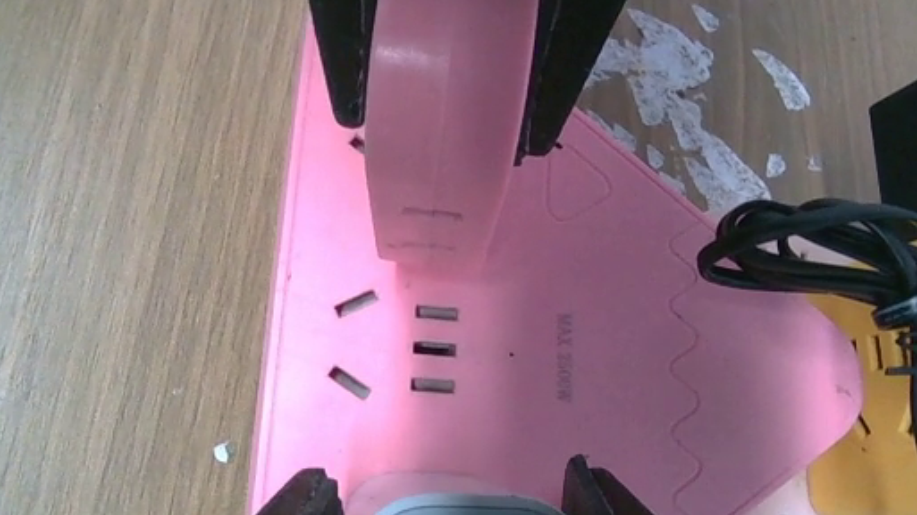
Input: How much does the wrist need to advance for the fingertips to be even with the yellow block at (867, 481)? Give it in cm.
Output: 4.0 cm
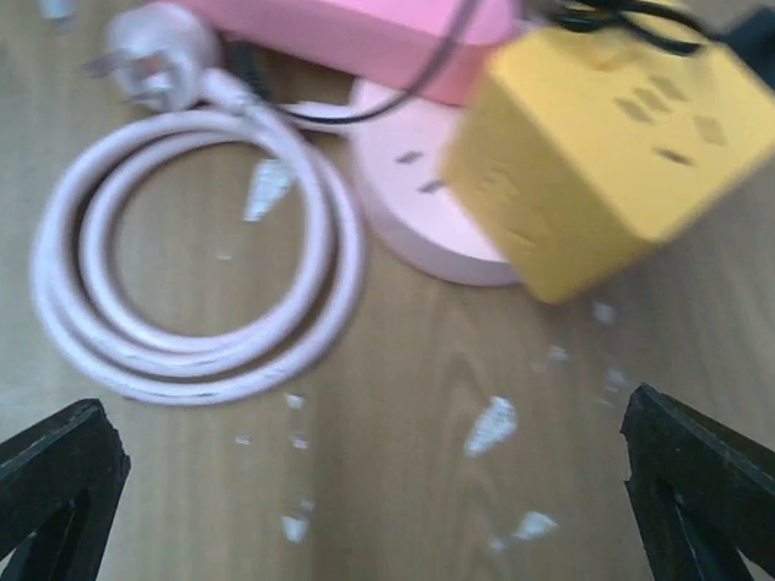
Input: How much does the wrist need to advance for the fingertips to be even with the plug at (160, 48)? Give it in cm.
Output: 12.6 cm
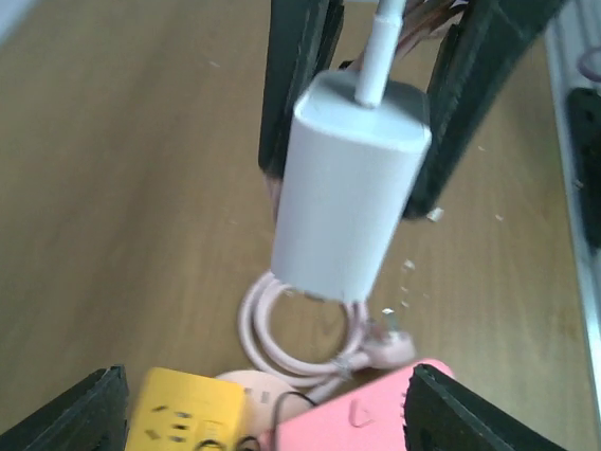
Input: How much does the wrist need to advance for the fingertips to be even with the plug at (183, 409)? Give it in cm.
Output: 10.0 cm
